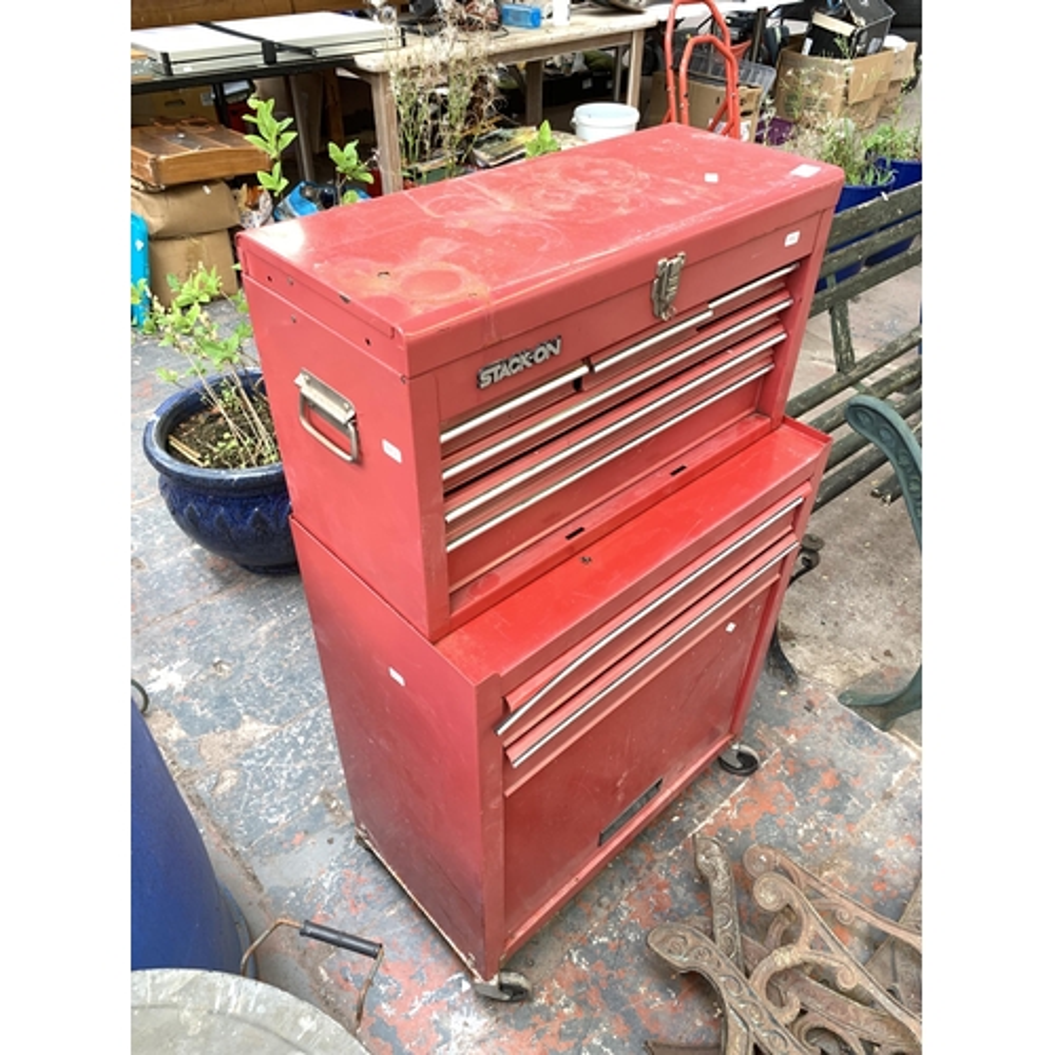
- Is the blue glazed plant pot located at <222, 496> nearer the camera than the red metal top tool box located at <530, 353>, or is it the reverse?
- It's the red metal top tool box.
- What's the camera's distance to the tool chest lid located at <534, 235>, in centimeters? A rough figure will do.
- I'd say 119 cm.
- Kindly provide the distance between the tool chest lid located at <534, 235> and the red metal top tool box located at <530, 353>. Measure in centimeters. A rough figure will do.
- About 14 cm apart.
